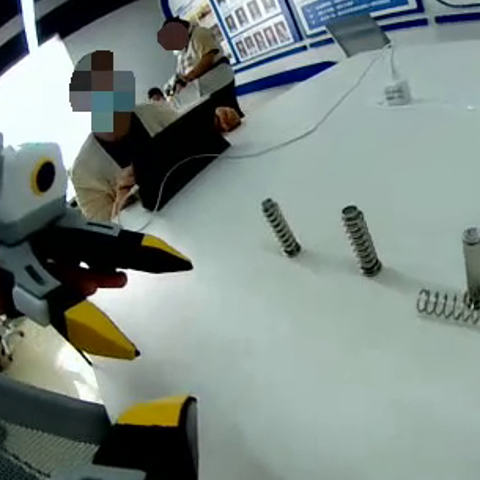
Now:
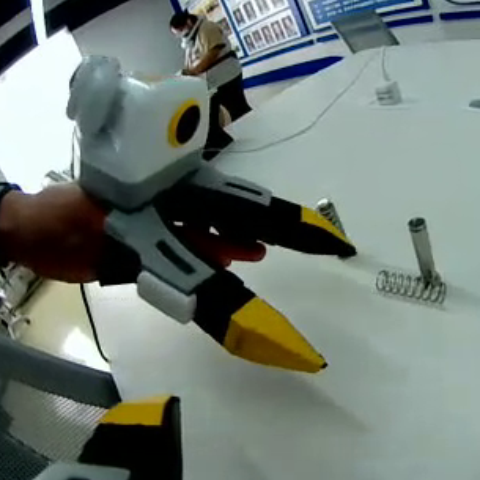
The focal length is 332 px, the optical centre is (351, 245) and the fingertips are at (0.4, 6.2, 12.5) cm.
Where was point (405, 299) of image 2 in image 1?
[449, 321]
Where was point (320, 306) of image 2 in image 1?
[350, 330]
